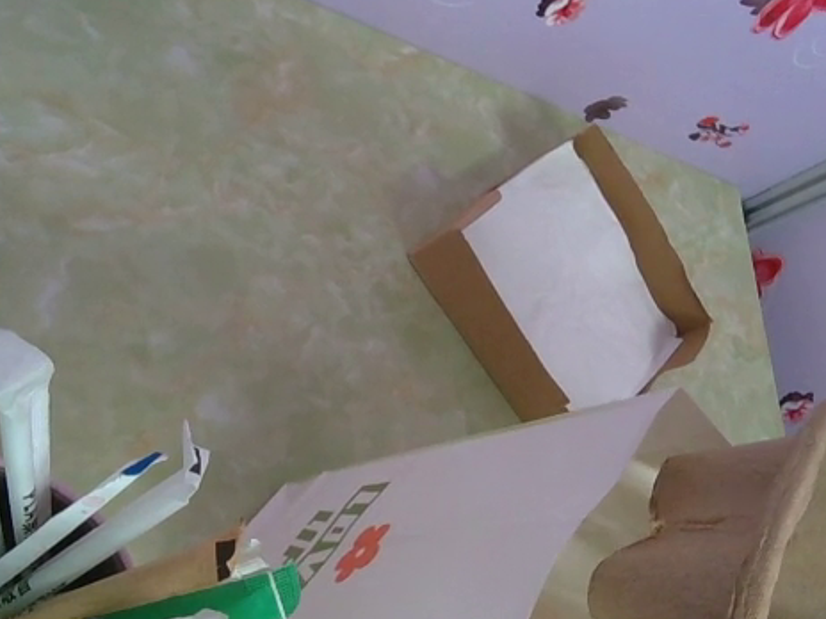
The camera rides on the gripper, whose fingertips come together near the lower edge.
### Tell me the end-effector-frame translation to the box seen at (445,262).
0.7 centimeters to the left; 8.1 centimeters down; 39.4 centimeters forward

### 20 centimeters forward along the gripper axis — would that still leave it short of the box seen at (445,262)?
yes

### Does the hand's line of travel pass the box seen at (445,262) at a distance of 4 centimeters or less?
no

